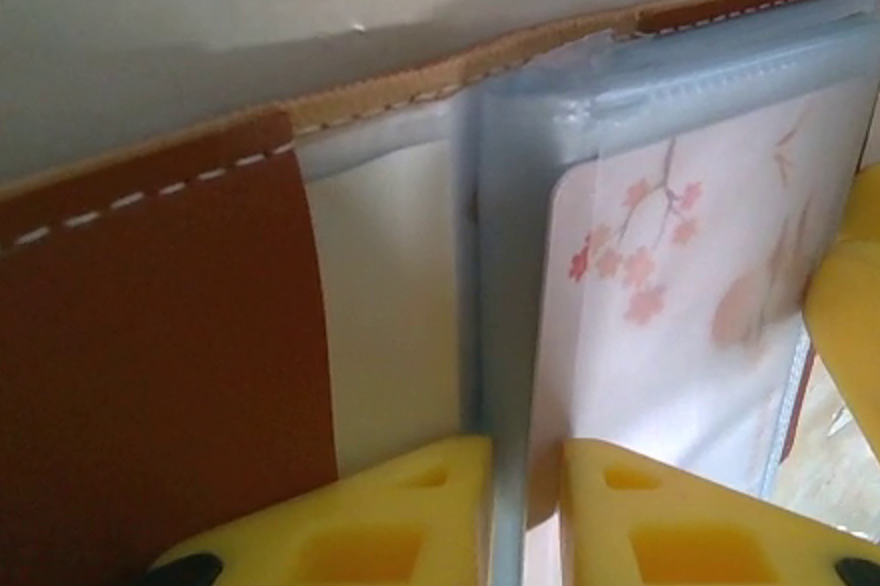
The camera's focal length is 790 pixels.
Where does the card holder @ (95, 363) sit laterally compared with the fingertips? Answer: 1.2 in to the left
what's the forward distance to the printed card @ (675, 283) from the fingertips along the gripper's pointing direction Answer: 0.3 in
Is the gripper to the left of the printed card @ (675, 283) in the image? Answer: yes
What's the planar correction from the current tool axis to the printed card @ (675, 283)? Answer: 0.7 in to the right, 0.9 in up
